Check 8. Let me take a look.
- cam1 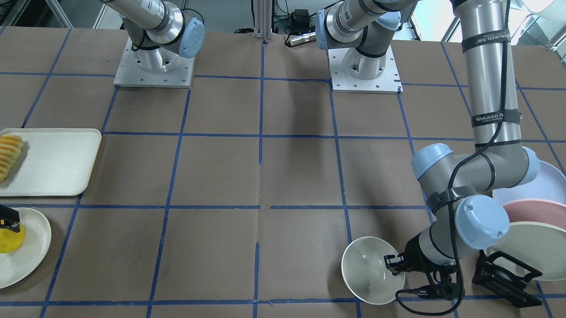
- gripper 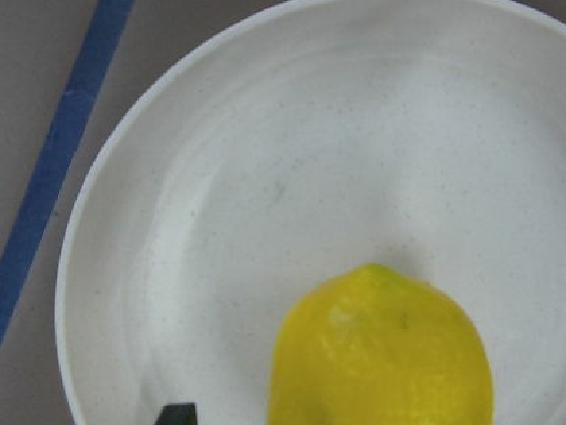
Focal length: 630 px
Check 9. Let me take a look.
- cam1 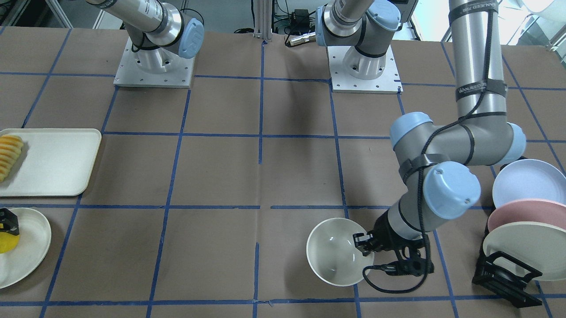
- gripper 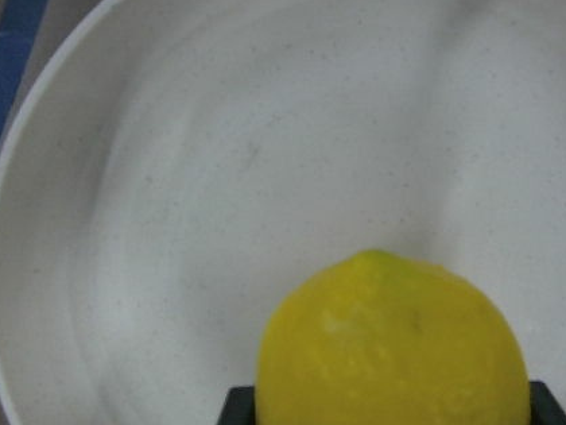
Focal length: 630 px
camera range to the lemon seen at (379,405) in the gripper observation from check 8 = 15 centimeters.
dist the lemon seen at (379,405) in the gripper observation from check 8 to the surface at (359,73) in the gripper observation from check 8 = 10 centimeters.
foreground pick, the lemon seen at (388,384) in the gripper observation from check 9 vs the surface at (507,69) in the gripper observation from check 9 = The lemon seen at (388,384) in the gripper observation from check 9.
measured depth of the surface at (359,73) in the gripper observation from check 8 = 19 centimeters.
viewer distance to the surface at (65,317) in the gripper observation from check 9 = 17 centimeters.
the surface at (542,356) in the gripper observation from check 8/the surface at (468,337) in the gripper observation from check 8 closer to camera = The surface at (468,337) in the gripper observation from check 8.
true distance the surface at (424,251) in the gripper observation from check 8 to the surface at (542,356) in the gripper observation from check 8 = 6 centimeters.
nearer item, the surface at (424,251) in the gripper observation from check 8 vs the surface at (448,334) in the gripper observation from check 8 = The surface at (448,334) in the gripper observation from check 8.
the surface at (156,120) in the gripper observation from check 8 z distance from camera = 18 centimeters.
